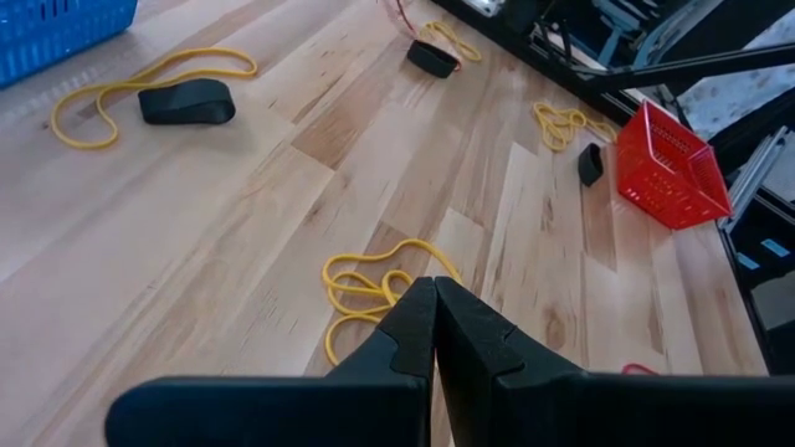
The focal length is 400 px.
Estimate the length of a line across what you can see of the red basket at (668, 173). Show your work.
Physical size ~ 15.5 cm
Edges: (619, 134), (724, 215)
Size in pixels = sqrt((724 - 619)**2 + (215 - 134)**2) = 133 px
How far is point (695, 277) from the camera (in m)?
0.43
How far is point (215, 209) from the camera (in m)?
0.23
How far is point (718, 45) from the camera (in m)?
2.93
